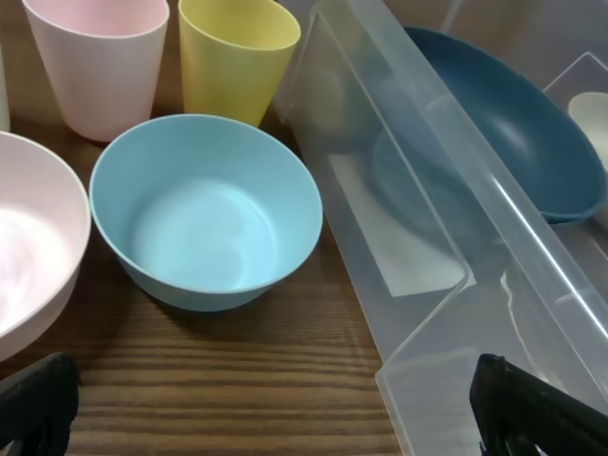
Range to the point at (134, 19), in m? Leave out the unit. 0.247
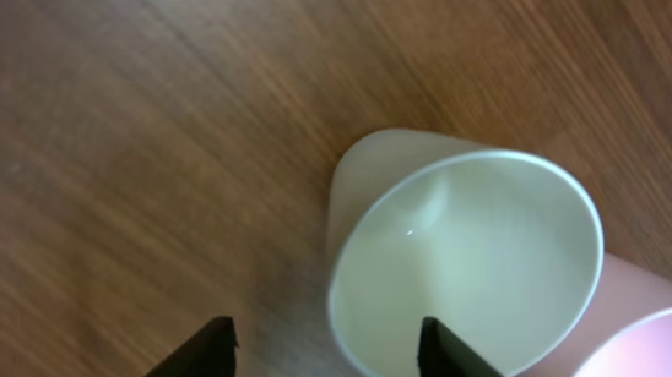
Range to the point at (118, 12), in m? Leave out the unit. 0.152
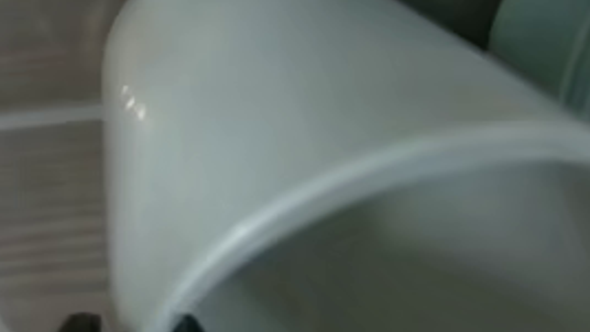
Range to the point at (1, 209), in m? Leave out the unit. 0.179
